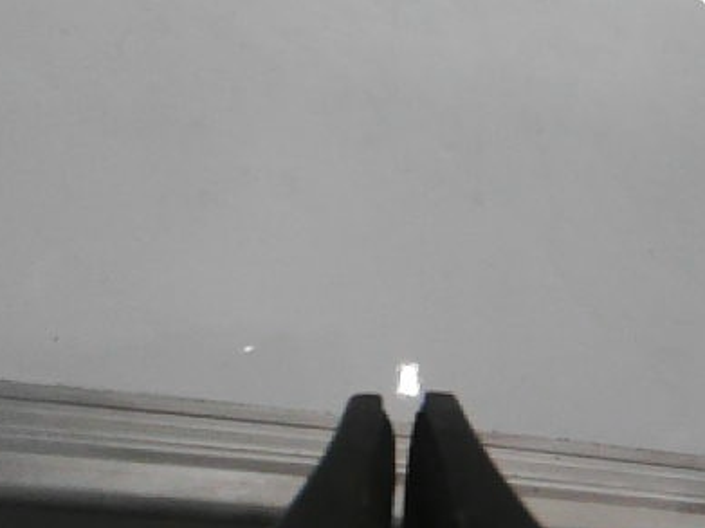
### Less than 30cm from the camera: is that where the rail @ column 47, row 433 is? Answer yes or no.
yes

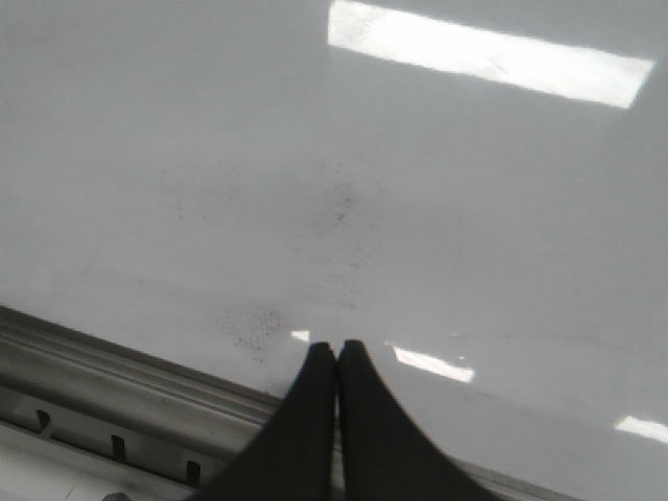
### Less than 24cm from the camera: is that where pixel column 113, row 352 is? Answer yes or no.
yes

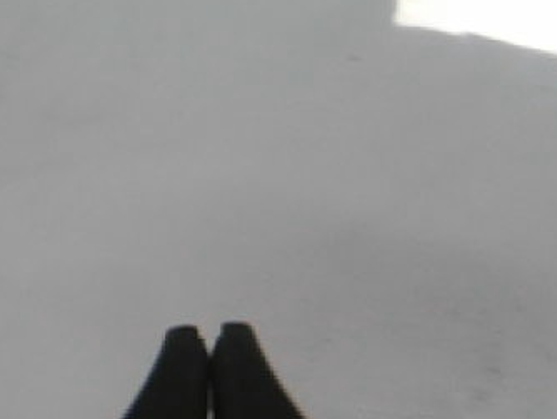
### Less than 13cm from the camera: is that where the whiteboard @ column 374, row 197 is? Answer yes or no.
no

